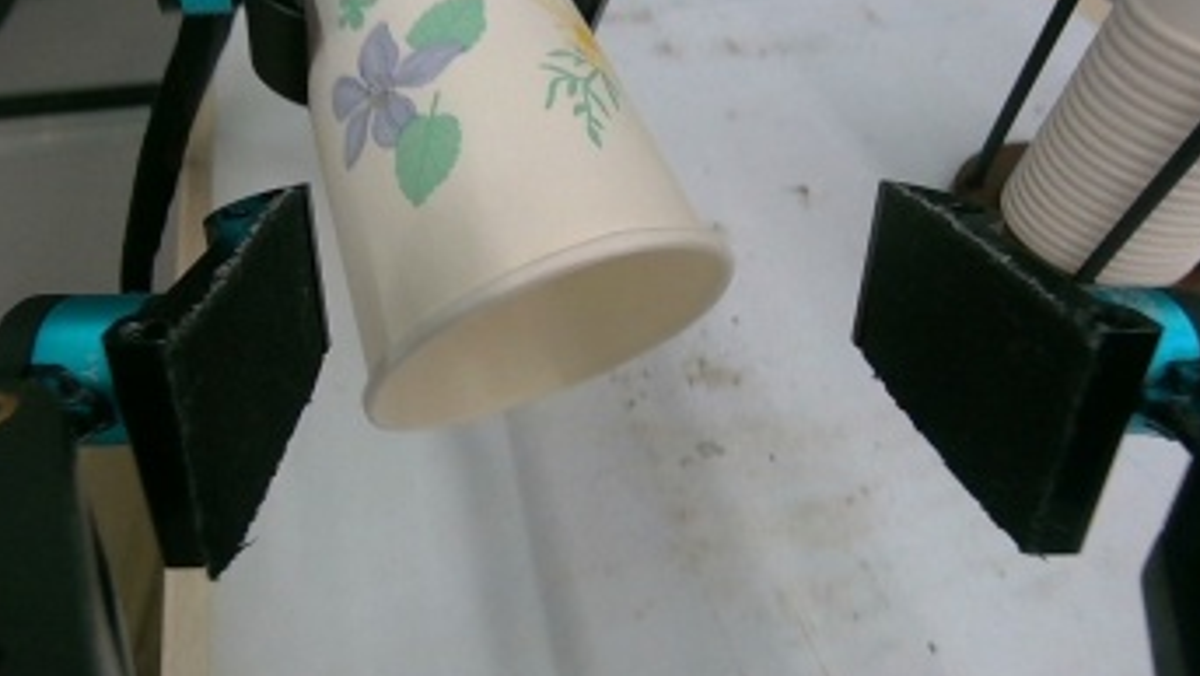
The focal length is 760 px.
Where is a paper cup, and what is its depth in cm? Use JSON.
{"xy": [533, 257], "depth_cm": 10.2}
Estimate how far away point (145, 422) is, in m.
0.070
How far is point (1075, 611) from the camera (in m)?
0.222
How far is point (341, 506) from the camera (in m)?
0.241
